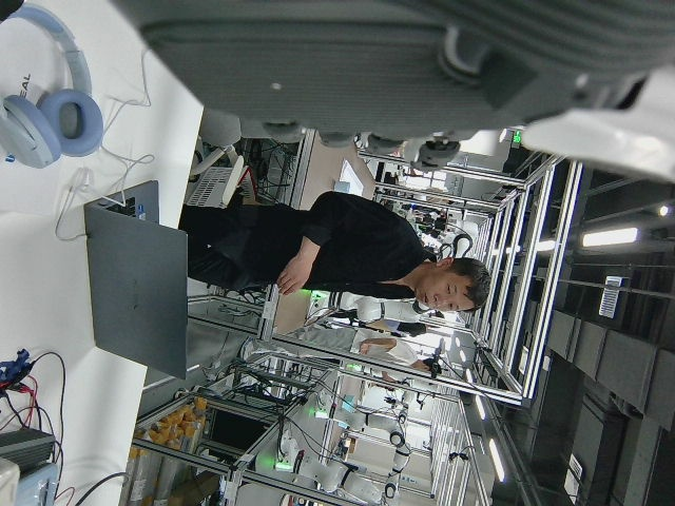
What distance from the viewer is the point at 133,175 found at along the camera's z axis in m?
0.966

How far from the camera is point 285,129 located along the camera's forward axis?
0.122m

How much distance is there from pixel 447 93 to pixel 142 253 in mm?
875

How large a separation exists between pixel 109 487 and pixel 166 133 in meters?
0.784

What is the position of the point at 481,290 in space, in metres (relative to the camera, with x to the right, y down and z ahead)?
(0.431, 0.120, 1.477)

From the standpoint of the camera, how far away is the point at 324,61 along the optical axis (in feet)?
0.290

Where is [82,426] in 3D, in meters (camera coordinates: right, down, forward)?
(-0.519, 0.356, 0.985)

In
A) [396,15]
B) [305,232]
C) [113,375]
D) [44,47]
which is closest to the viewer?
[396,15]

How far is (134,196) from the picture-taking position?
97.3cm

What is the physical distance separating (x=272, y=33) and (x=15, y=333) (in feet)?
3.105

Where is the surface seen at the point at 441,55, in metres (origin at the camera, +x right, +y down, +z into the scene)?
(0.018, -0.034, 0.085)

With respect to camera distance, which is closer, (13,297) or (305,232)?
(13,297)

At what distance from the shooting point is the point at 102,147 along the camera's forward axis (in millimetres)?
895

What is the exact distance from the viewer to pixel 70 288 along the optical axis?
90.1 cm

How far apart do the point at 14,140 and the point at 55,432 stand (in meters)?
0.576

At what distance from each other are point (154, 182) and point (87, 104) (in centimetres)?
24.5

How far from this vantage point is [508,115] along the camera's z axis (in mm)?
90

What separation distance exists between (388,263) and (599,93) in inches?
57.22

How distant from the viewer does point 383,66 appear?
8.9cm

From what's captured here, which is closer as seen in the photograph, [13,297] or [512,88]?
[512,88]

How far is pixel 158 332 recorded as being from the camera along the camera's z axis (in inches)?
36.34

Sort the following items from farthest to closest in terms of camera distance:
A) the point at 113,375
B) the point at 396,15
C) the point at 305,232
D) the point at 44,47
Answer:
the point at 305,232
the point at 113,375
the point at 44,47
the point at 396,15

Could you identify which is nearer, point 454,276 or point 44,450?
point 44,450
